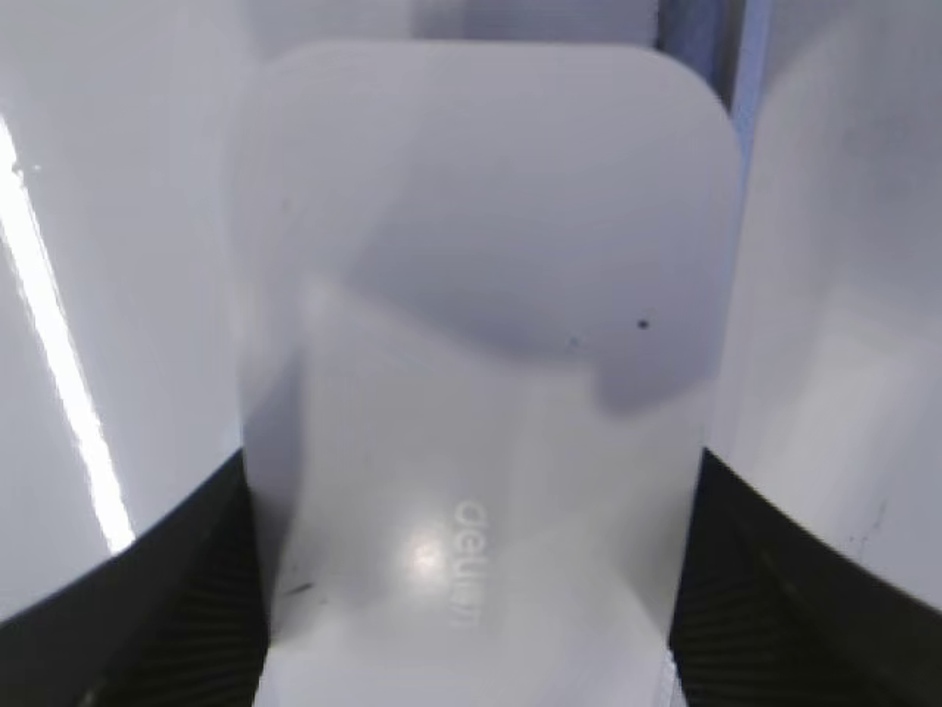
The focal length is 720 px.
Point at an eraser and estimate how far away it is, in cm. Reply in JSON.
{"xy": [486, 370], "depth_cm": 8.9}
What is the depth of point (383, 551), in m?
0.098
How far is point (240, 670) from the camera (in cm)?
9.3
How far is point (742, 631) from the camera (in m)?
0.081
